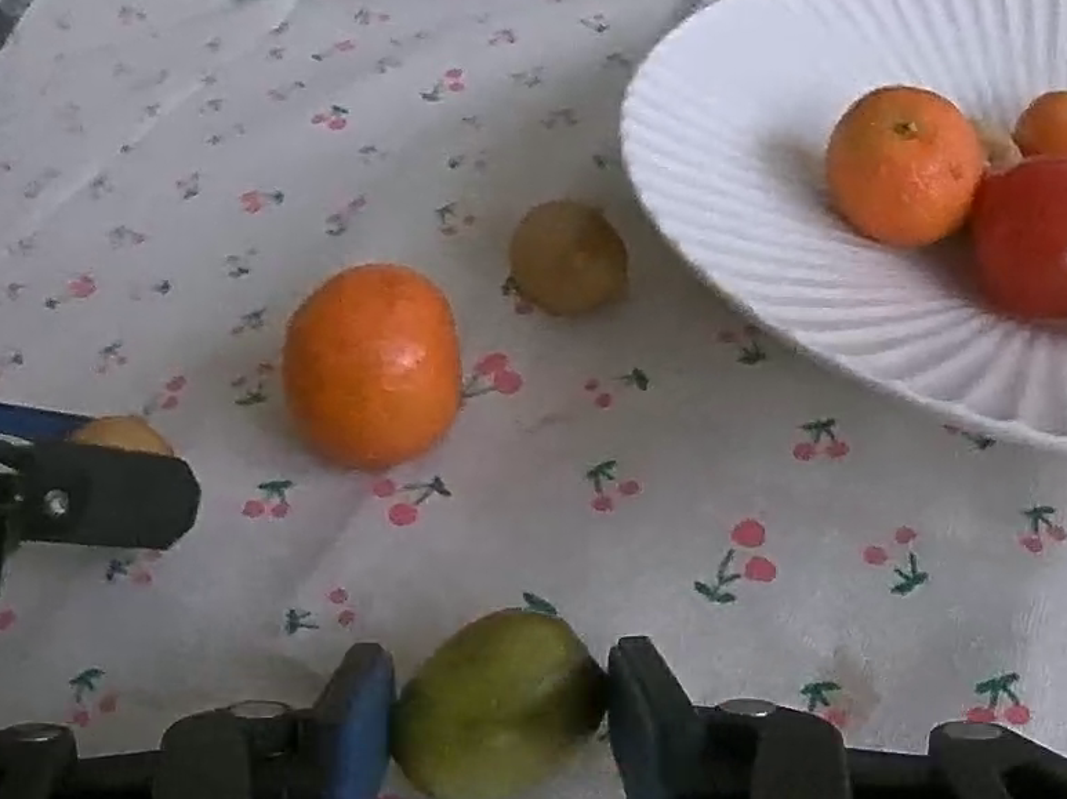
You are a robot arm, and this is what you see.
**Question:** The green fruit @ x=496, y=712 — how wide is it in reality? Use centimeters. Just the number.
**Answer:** 3.0

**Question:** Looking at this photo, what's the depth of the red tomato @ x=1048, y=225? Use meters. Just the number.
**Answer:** 0.196

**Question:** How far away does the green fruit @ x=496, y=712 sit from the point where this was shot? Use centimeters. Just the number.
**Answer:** 13.0

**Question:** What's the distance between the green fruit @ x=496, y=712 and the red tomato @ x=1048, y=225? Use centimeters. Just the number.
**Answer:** 15.6

